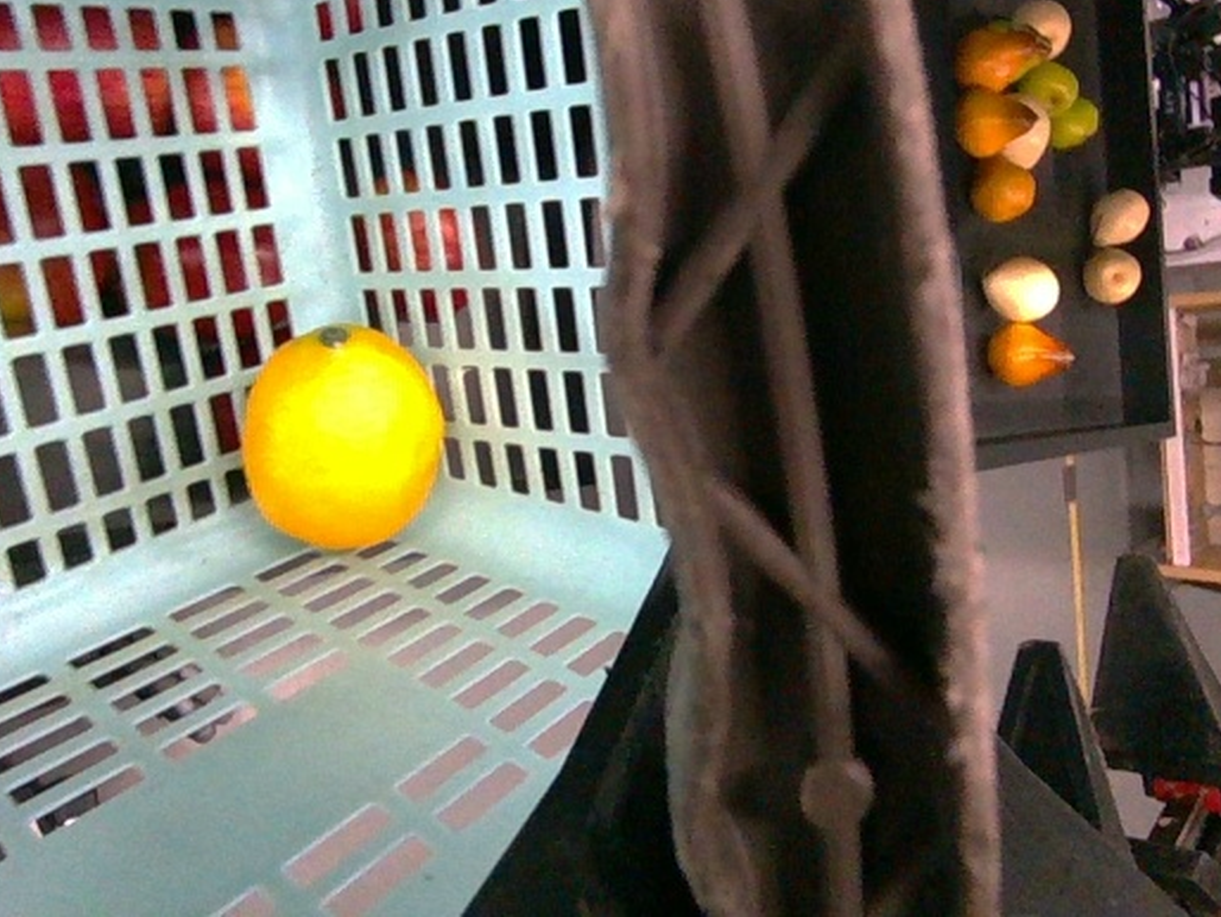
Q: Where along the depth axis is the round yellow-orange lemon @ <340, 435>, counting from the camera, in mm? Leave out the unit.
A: 297
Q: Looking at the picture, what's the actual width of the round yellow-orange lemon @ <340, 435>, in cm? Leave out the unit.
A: 6.3
